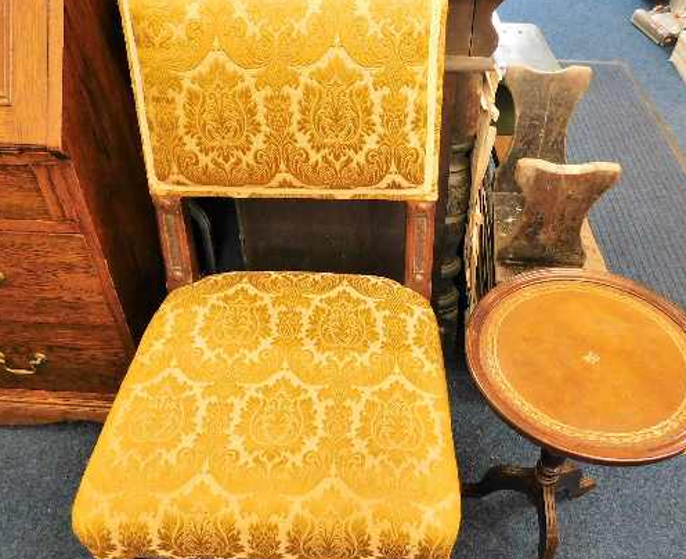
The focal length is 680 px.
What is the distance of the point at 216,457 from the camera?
1.16 meters

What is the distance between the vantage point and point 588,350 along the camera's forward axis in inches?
50.5

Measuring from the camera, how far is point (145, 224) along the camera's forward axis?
1788 millimetres

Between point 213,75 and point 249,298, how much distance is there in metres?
0.44

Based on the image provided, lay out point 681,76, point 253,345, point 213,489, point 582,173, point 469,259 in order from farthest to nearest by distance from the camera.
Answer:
point 681,76 → point 469,259 → point 582,173 → point 253,345 → point 213,489

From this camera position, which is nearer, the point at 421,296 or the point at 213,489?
the point at 213,489

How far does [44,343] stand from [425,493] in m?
1.08

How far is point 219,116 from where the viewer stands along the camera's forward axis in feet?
4.36

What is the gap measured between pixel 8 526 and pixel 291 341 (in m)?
0.98

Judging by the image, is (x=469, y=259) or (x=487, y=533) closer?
(x=487, y=533)

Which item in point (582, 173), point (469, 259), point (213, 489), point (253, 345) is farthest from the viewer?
point (469, 259)

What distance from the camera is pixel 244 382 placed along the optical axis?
1274 millimetres

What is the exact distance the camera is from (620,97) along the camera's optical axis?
3.39 metres

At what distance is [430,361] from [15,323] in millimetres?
1020

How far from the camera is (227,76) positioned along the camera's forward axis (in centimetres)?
129

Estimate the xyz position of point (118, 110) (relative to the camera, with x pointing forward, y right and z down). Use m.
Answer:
(1.58, -0.51, -0.38)

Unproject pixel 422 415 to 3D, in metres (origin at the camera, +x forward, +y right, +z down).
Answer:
(1.21, 0.14, 0.25)

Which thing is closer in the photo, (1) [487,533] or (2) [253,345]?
(2) [253,345]

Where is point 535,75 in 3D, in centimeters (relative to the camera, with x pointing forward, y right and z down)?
(196, 55, -58)

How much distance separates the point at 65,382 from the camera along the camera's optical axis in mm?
1828

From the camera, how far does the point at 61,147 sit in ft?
4.29

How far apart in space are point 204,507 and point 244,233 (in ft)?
2.94

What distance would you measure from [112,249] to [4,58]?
443mm
